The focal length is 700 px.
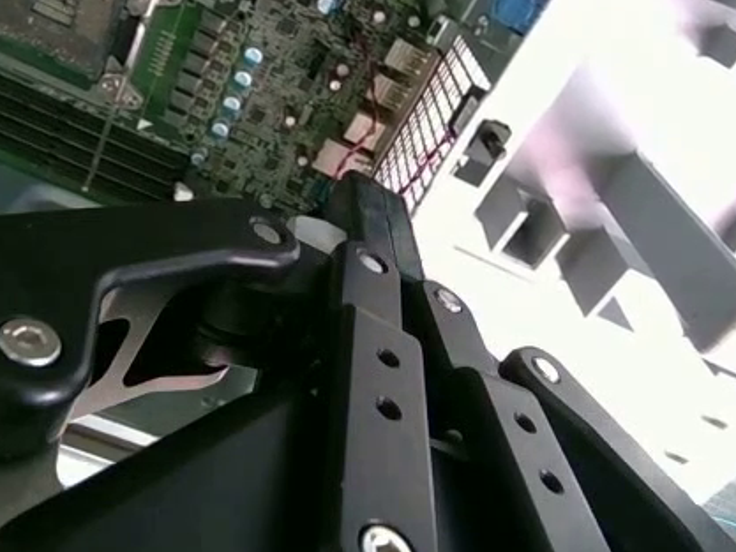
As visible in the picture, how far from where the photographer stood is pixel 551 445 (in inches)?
3.66

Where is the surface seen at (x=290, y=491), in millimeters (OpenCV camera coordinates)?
(-8, 22, 73)

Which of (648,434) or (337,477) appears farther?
(648,434)

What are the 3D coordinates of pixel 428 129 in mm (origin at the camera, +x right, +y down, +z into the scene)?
(21, -53, 254)

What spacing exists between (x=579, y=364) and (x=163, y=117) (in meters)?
0.303

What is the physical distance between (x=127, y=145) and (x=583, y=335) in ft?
0.978

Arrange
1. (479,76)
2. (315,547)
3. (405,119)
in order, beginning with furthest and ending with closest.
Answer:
1. (405,119)
2. (479,76)
3. (315,547)

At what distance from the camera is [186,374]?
0.350 feet

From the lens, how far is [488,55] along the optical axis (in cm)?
21.8

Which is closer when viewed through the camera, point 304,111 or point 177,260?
point 177,260

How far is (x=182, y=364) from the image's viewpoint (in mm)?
107

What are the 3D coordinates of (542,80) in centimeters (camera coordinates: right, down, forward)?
(4.6, -5.2, 18.7)

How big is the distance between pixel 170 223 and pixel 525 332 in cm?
37.6

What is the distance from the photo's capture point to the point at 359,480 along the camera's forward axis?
6.9 cm

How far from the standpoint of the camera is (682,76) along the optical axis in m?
0.358

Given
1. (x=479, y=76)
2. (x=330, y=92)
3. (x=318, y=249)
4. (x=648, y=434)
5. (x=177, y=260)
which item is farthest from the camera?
(x=648, y=434)

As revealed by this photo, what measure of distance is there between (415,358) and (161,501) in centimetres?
4.3

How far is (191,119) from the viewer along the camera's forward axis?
0.340m

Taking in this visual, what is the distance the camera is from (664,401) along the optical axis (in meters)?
0.490

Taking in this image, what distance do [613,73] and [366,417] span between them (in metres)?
0.324

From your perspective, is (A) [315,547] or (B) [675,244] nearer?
(A) [315,547]

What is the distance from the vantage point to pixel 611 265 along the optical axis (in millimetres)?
387

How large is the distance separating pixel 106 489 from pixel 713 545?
0.244 ft
